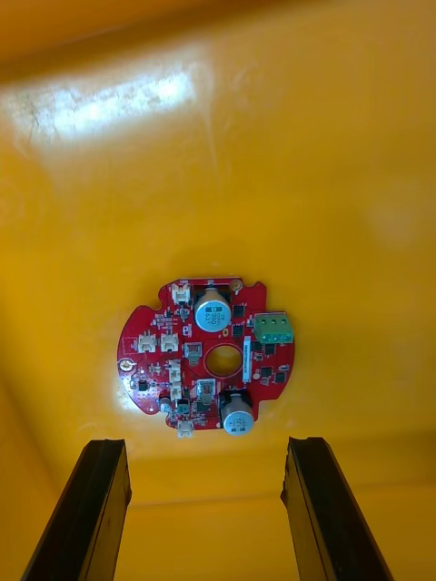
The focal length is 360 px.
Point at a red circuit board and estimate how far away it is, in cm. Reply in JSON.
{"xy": [149, 379], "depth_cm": 18.6}
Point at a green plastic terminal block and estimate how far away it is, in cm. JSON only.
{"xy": [265, 328], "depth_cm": 16.8}
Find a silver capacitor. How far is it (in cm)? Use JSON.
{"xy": [211, 311], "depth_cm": 15.6}
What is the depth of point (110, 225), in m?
0.17
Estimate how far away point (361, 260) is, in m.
0.17
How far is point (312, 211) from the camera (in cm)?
16.0
